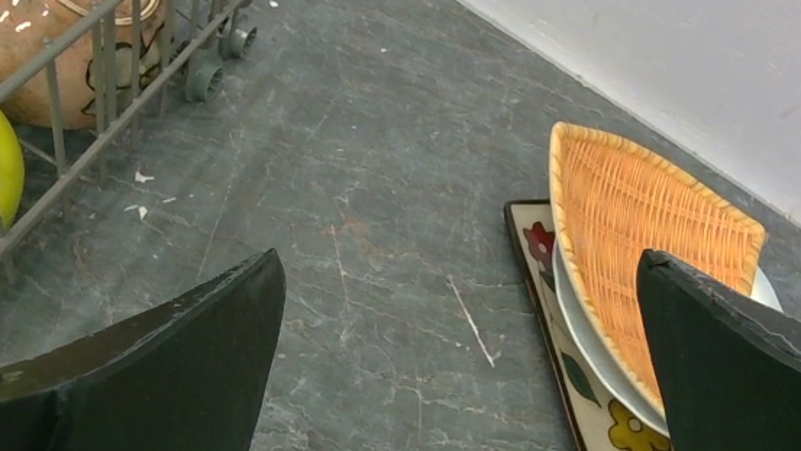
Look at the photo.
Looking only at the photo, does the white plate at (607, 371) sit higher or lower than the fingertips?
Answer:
lower
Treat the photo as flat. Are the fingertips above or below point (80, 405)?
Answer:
above
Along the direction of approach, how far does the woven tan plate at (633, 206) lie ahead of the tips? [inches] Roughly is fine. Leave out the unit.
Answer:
8
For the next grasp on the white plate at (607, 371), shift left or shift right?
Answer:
right
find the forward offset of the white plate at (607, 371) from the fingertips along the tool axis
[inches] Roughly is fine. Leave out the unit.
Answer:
3
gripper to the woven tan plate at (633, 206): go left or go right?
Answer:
right
